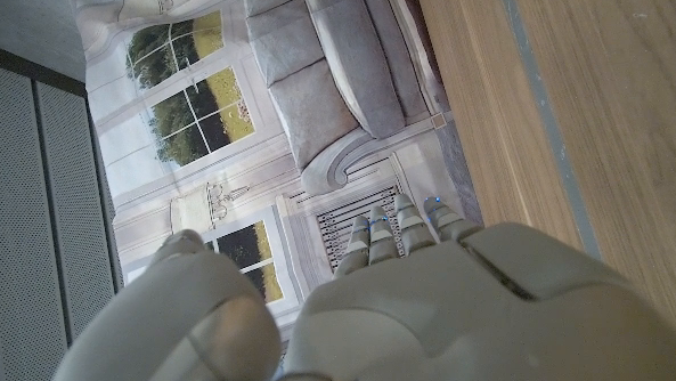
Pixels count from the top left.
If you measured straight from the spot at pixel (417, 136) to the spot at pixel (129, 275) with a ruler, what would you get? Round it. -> About 74 centimetres.
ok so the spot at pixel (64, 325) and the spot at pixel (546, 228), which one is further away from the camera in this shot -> The spot at pixel (64, 325).
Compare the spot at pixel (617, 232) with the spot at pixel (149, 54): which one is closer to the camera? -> The spot at pixel (617, 232).
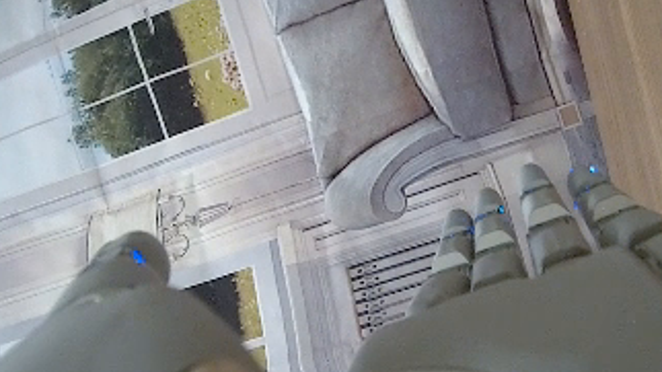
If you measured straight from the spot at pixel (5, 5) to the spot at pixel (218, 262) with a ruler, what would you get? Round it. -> About 49 centimetres.
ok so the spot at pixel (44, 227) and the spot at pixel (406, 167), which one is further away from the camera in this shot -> The spot at pixel (44, 227).
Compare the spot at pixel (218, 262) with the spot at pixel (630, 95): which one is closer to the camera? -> The spot at pixel (630, 95).
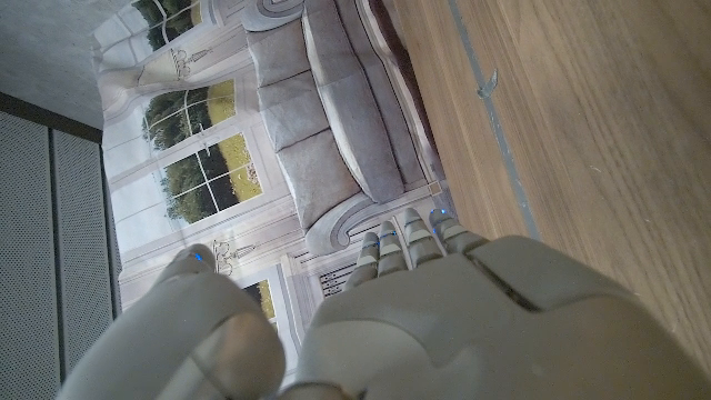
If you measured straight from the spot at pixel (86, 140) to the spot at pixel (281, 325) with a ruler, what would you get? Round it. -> About 153 centimetres.
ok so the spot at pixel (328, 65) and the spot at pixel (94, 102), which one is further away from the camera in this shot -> The spot at pixel (94, 102).
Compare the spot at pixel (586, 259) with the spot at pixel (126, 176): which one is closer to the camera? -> The spot at pixel (586, 259).
